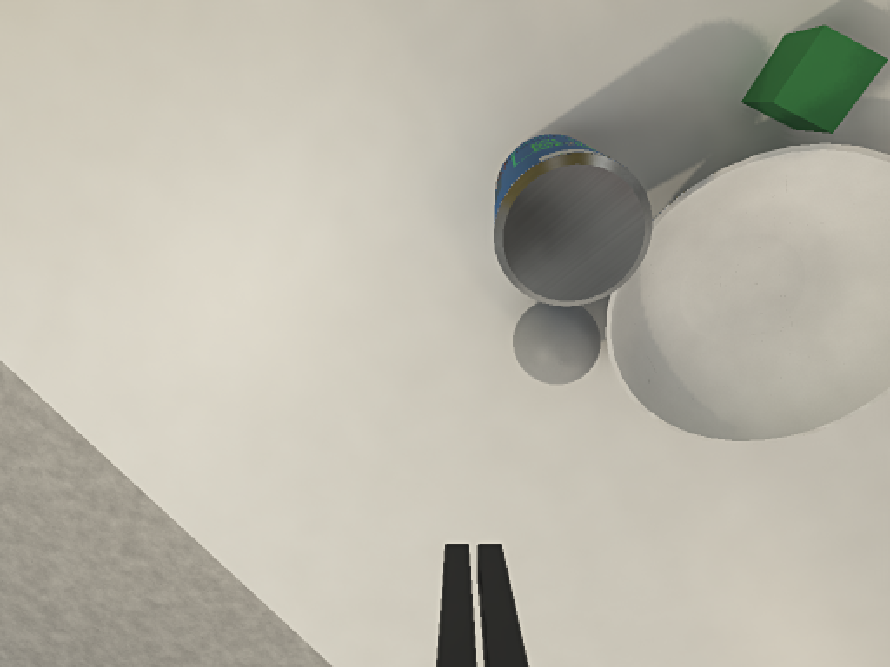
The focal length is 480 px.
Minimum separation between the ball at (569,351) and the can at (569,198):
34 mm
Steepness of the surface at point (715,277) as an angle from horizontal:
0°
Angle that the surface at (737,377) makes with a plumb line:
59°
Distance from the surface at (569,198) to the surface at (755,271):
195 mm
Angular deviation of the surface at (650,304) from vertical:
63°
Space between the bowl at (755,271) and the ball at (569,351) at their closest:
5 mm
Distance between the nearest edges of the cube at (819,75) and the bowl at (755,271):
7 mm
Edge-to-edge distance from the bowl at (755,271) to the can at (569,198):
19 mm
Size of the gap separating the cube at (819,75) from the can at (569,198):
84 mm
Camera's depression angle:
64°
